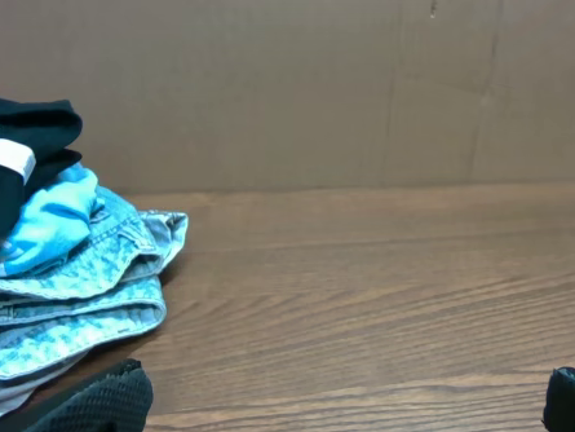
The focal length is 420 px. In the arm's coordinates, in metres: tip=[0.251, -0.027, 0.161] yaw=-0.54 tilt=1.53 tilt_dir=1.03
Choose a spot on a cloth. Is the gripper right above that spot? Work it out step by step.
Cloth: pixel (51, 230)
Where the gripper would land: below the picture
Gap right in the picture ≈ -0.217 m
Gap up in the picture ≈ 0.206 m
Picture right, in the arm's axes = (cos(yaw), sin(yaw)) = (cos(-0.54), sin(-0.54)) = (0.858, -0.514)
Picture up, in the arm's axes = (-sin(yaw), cos(yaw)) = (0.514, 0.858)
Move = gap right × picture right + gap up × picture up = -0.217 × (0.858, -0.514) + 0.206 × (0.514, 0.858) = (-0.080, 0.288) m
Target = tip + move = (0.251, -0.027) + (-0.080, 0.288) = (0.171, 0.261) m
Distance to move = √((-0.080)² + 0.288²) = 0.299 m
Lined up (within 0.02 m)? 0.299 ≥ 0.02, so no
